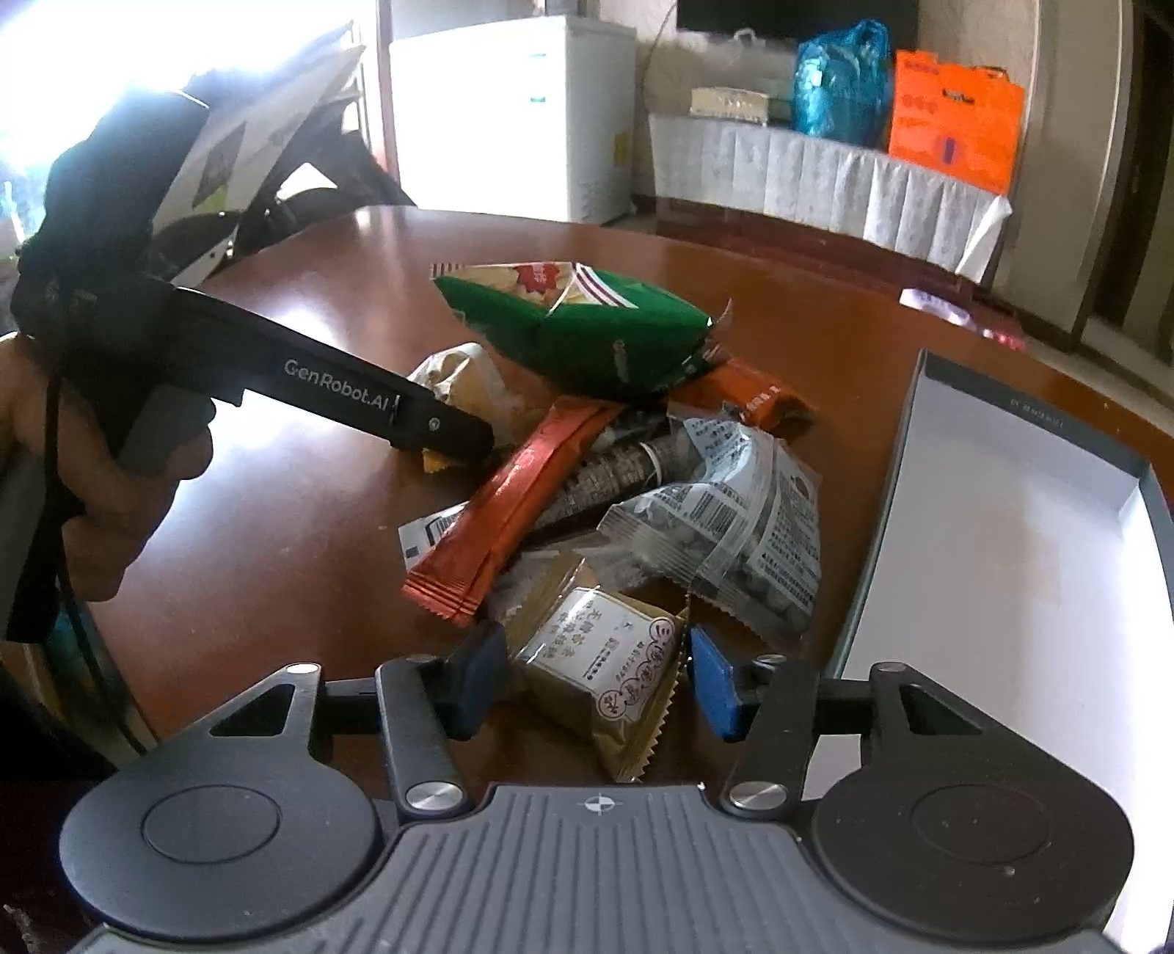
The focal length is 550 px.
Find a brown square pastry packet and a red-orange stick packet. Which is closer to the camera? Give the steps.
Brown square pastry packet: pixel (610, 661), depth ≈ 12.3 cm
Red-orange stick packet: pixel (507, 507), depth ≈ 19.7 cm
Compare the depths: 12.3 < 19.7
Answer: brown square pastry packet
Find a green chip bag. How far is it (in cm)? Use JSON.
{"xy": [588, 331], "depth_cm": 22.0}
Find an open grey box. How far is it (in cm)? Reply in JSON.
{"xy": [1028, 412], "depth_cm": 23.1}
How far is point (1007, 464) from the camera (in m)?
0.243
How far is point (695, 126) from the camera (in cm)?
151.1
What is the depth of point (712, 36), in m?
1.504
